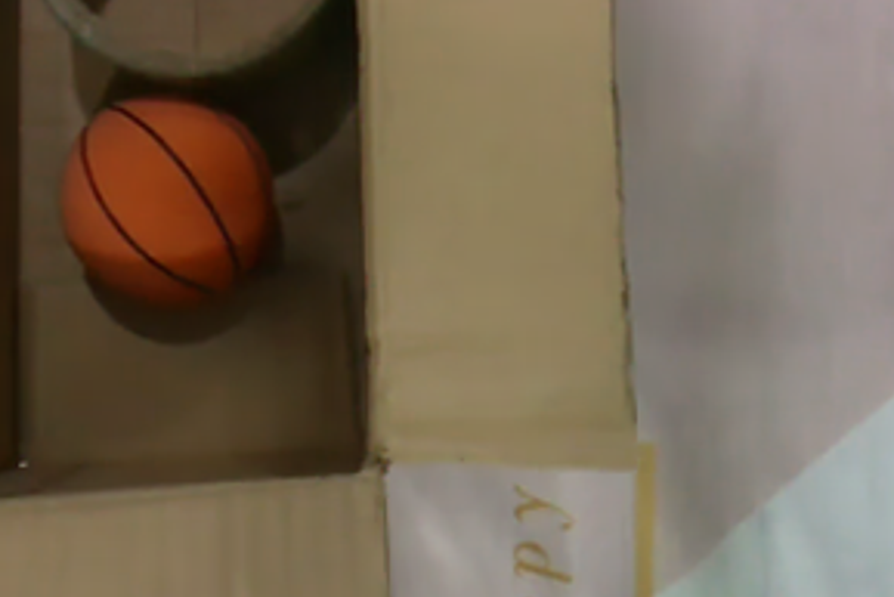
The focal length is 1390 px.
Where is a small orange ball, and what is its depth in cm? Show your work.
Position in the image: (168, 187)
Opposite edges: (63, 202), (273, 202)
Apparent size = 273 - 63 = 210 px
True size: about 5.7 cm
Distance from the camera = focal length * true size / apparent size = 1390 * 5.7 / 210 = 37.7 cm
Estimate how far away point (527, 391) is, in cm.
26.9
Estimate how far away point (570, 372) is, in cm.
26.5
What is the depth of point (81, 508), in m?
0.284
